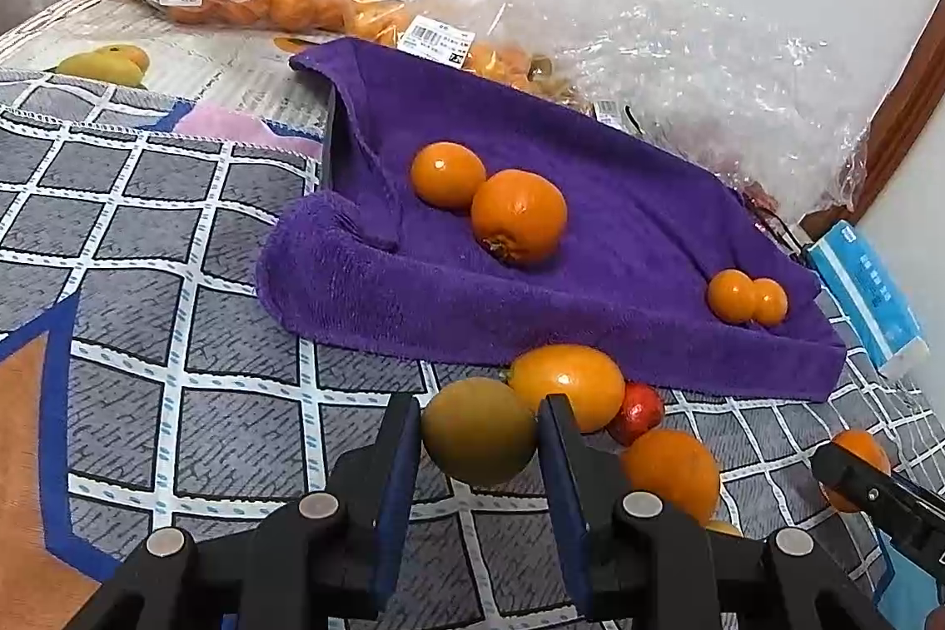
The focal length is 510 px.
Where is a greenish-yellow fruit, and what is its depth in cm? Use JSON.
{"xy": [477, 431], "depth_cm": 10.9}
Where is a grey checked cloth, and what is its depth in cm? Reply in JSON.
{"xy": [69, 192], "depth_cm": 15.4}
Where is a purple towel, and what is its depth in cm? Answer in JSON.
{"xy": [619, 217], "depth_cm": 33.1}
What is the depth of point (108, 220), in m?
0.154
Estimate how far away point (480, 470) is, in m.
0.110
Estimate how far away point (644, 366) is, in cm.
20.6
